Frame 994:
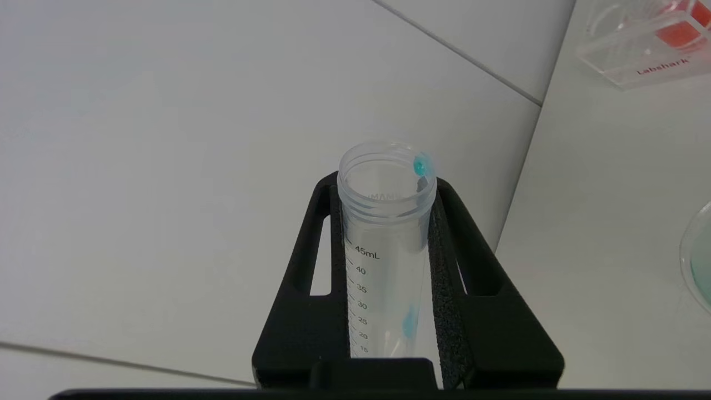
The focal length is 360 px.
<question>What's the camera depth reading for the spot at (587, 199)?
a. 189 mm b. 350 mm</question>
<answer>b.</answer>
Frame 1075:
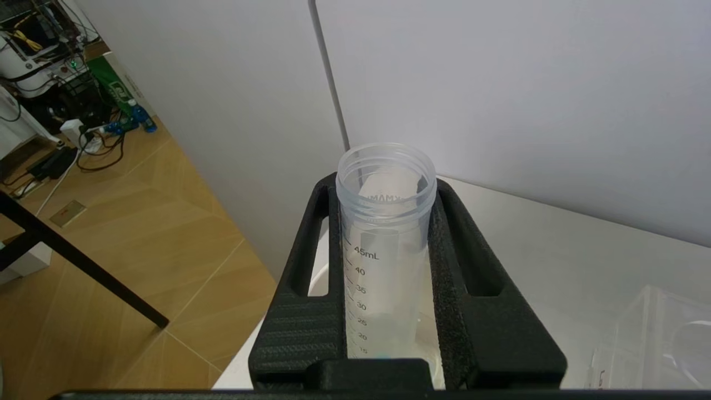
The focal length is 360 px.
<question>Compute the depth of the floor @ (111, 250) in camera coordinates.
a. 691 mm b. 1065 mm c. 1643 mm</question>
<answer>c.</answer>
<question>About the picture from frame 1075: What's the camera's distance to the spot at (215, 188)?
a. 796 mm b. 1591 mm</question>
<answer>a.</answer>
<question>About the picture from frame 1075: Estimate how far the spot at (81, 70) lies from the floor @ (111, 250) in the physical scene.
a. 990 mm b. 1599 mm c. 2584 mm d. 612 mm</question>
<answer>b.</answer>
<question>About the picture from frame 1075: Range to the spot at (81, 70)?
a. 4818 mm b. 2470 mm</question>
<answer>b.</answer>
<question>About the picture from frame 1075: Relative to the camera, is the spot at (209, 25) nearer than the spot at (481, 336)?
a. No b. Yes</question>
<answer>a.</answer>
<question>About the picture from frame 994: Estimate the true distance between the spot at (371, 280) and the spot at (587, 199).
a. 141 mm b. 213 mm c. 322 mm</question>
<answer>c.</answer>
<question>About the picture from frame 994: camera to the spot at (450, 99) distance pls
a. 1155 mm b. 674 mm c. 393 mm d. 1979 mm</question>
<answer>c.</answer>
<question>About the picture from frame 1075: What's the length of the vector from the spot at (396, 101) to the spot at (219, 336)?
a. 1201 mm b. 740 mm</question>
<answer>a.</answer>
